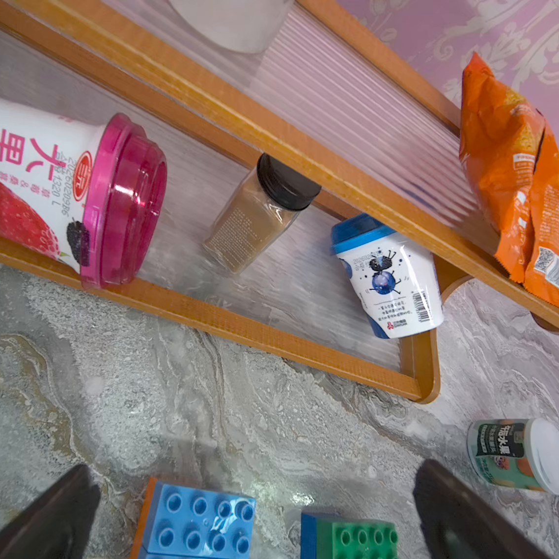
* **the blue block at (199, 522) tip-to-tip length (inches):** 2.6
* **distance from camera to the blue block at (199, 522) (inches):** 7.7
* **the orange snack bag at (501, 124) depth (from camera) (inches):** 8.6
